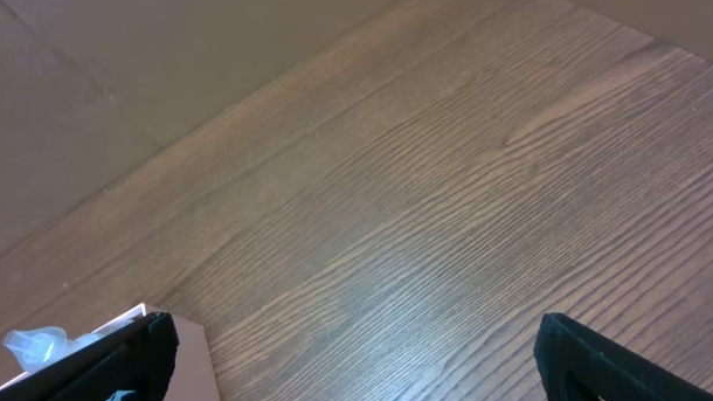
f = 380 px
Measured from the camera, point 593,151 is 448 mm away.
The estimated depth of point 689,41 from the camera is 485 mm.
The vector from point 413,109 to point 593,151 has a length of 236 mm.
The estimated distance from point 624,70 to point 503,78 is 148 mm.
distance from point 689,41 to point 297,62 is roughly 567 mm
